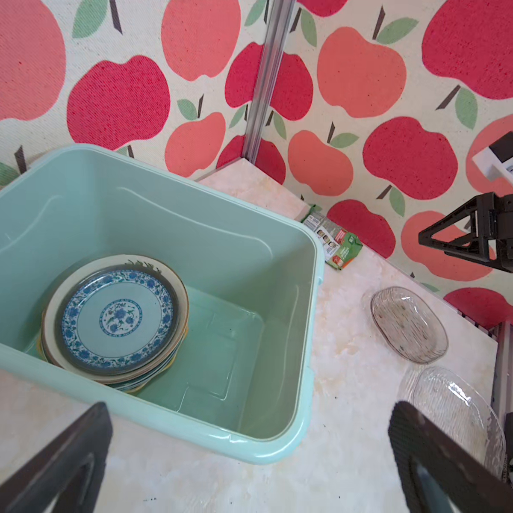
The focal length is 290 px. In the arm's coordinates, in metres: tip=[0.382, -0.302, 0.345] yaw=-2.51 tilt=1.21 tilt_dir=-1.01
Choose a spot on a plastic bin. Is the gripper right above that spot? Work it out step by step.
Plastic bin: pixel (95, 208)
Going straight down, the gripper lands at: (194, 498)
Error right in the picture ≈ -0.188 m
Error up in the picture ≈ 0.304 m
Picture right, in the arm's axes = (cos(yaw), sin(yaw)) = (cos(-2.51), sin(-2.51)) = (-0.807, -0.590)
Picture up, in the arm's axes = (-sin(yaw), cos(yaw)) = (0.590, -0.807)
Move = error right × picture right + error up × picture up = -0.188 × (-0.807, -0.590) + 0.304 × (0.590, -0.807) = (0.331, -0.134) m
New position = tip + move = (0.382, -0.302) + (0.331, -0.134) = (0.713, -0.436) m
Distance to move = √(0.331² + (-0.134)²) = 0.357 m
Lined up (within 0.02 m)? 0.357 ≥ 0.02, so no
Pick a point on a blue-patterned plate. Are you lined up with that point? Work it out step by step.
Blue-patterned plate: pixel (120, 317)
Going straight down, the gripper lands at: (194, 498)
Error right in the picture ≈ -0.126 m
Error up in the picture ≈ 0.178 m
Picture right, in the arm's axes = (cos(yaw), sin(yaw)) = (cos(-2.51), sin(-2.51)) = (-0.807, -0.590)
Picture up, in the arm's axes = (-sin(yaw), cos(yaw)) = (0.590, -0.807)
Move = error right × picture right + error up × picture up = -0.126 × (-0.807, -0.590) + 0.178 × (0.590, -0.807) = (0.207, -0.069) m
New position = tip + move = (0.382, -0.302) + (0.207, -0.069) = (0.589, -0.371) m
Distance to move = √(0.207² + (-0.069)²) = 0.218 m
Lined up (within 0.02 m)? 0.218 ≥ 0.02, so no
